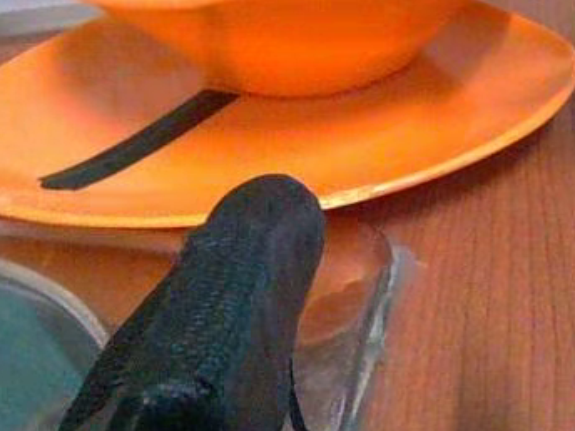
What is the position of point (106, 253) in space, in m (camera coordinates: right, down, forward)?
(-0.052, 0.011, 0.209)

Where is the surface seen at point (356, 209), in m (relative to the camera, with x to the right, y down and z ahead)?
(0.021, -0.002, 0.207)

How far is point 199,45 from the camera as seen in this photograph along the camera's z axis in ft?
0.714

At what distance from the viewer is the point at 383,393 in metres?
0.157

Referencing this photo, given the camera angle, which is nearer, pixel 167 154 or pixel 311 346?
pixel 311 346

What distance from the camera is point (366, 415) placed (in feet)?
0.501

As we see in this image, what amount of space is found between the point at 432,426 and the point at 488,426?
0.012 metres

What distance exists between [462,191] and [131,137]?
0.118 m

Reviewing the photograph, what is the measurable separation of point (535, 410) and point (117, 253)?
12.5 cm

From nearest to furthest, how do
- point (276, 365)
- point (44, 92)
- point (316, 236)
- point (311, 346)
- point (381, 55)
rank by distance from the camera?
1. point (276, 365)
2. point (316, 236)
3. point (311, 346)
4. point (381, 55)
5. point (44, 92)

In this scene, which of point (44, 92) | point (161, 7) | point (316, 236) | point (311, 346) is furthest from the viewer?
point (44, 92)

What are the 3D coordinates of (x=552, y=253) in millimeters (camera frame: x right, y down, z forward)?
(74, 11, 182)

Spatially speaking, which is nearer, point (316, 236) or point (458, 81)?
point (316, 236)

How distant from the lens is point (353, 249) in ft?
0.621

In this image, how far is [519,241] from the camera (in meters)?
0.188

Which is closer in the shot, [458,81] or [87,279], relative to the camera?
[87,279]

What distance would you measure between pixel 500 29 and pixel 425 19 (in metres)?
0.074

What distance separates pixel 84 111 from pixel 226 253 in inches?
8.08

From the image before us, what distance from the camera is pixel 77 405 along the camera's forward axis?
0.067 metres

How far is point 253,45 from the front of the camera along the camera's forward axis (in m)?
0.210

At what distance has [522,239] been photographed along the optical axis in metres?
0.188

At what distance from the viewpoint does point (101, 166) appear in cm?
23.1
